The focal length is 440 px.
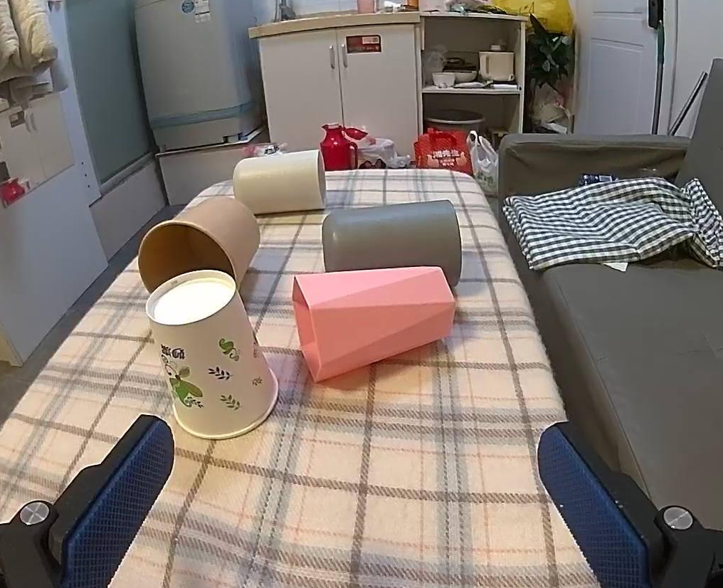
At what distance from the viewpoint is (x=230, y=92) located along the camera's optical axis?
174.4cm

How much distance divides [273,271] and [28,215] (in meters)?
1.226

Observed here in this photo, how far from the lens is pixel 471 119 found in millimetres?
1907

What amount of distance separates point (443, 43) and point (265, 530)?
215.7 cm

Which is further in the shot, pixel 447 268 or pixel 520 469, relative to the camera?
pixel 447 268

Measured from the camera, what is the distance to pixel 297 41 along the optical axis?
1.687 m

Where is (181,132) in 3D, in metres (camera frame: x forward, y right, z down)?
(1.853, -0.849, -0.764)

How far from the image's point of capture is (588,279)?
71.5 centimetres

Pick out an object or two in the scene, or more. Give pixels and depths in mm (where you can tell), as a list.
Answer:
- cream cup (280, 181): 476 mm
- pink faceted cup (373, 324): 259 mm
- brown paper cup (198, 245)
- checked cloth (622, 226): 784 mm
- grey cup (392, 245): 319 mm
- grey sofa (714, 329): 563 mm

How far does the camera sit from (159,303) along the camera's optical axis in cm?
22.5

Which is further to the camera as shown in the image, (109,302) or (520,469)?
(109,302)

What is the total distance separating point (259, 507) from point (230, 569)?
0.127 feet

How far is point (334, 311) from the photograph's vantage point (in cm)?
25.0

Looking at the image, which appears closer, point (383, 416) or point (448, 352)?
point (383, 416)

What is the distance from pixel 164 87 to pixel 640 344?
204.6cm

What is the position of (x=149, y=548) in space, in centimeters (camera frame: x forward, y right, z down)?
(17.7, -10.8, 13.0)

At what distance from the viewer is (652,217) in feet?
2.530

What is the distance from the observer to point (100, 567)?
0.205 ft
